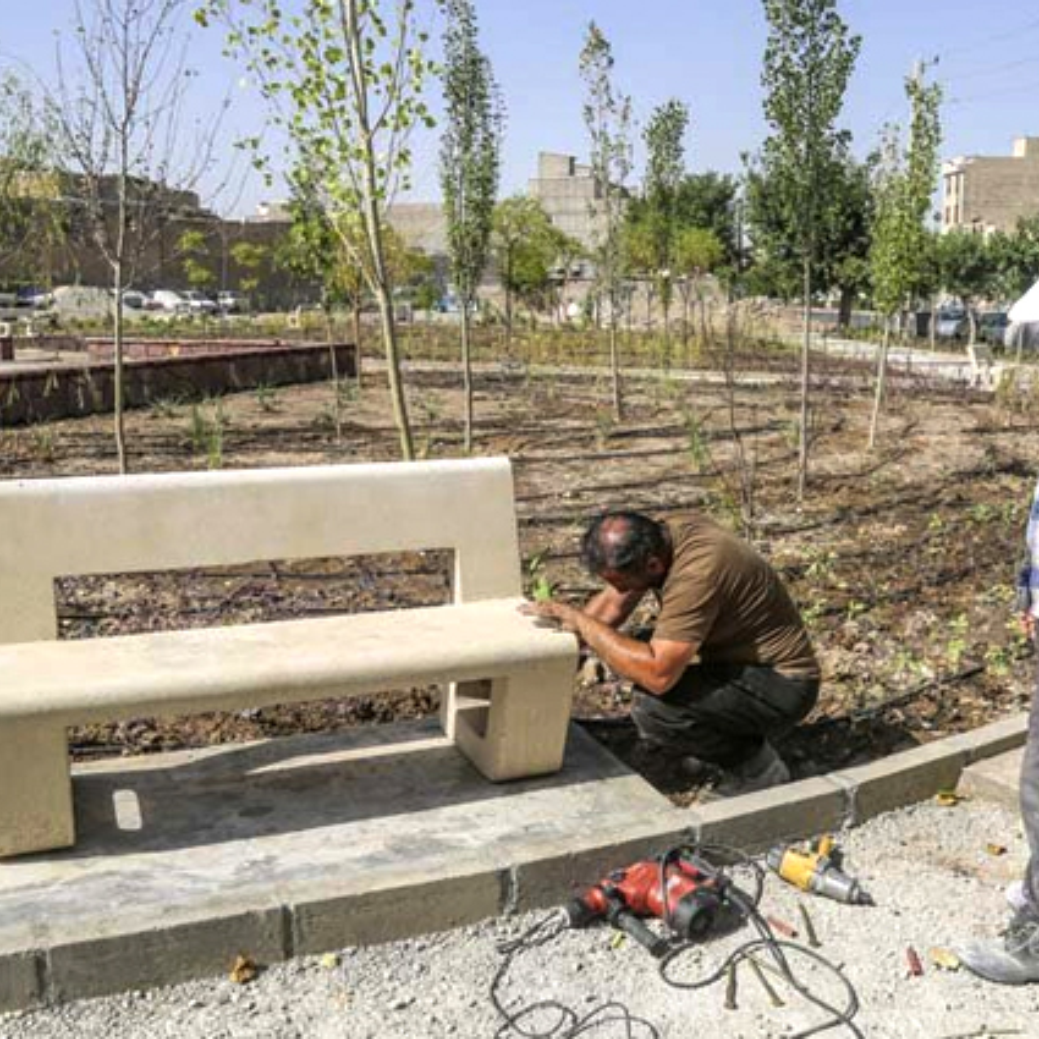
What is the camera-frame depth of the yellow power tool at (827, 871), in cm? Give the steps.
Opposite edges: (766, 862), (869, 893)
True size across the line of sight ≈ 30.6 cm
Size in the image = √((869 - 766)² + (893 - 862)²) = 108 px
Focal length ≈ 1280 px
Depth = focal length × true size / size in the image = 1280 × 30.6 / 108 = 362.7 cm
